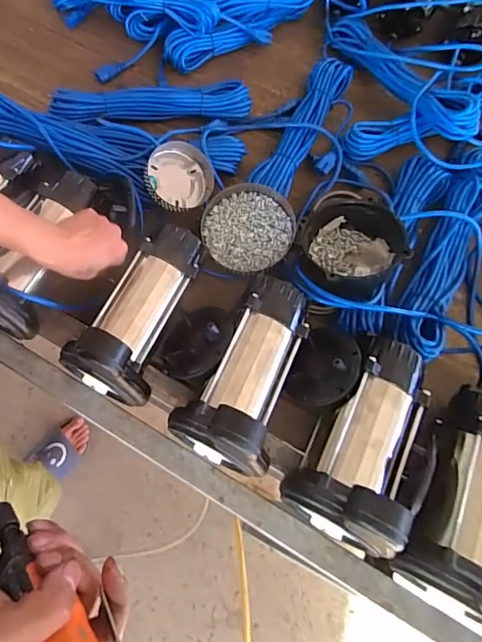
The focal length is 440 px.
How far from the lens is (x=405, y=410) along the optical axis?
1.941 feet

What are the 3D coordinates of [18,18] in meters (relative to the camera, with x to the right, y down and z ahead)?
(-0.444, -0.607, 0.722)

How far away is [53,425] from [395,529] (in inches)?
43.48

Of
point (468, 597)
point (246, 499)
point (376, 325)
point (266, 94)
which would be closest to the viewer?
point (468, 597)

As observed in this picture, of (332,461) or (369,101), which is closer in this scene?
(332,461)

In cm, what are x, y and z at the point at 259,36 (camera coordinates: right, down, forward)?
(2.8, -56.5, 81.1)

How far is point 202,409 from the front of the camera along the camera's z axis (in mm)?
521

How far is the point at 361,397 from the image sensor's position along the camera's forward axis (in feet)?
1.939

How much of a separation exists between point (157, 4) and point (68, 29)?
19.6 centimetres

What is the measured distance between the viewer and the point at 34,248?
444mm

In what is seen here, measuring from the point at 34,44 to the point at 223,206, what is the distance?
1.702ft

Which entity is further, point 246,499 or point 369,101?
point 369,101

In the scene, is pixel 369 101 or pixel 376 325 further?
pixel 369 101

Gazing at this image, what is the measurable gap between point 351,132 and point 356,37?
0.253m

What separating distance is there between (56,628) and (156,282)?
37.1 centimetres

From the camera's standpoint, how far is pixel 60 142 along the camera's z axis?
0.604 m

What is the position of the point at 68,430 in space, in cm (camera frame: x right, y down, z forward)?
(-53.5, 31.5, 129.9)

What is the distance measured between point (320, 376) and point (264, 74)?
2.012 feet

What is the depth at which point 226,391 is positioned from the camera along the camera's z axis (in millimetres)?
540

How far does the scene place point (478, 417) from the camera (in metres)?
0.608

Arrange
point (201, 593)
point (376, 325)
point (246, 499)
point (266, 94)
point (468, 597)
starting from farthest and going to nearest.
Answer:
point (201, 593)
point (266, 94)
point (376, 325)
point (246, 499)
point (468, 597)

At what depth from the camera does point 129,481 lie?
1357mm

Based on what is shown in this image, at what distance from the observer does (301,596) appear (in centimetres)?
140.4
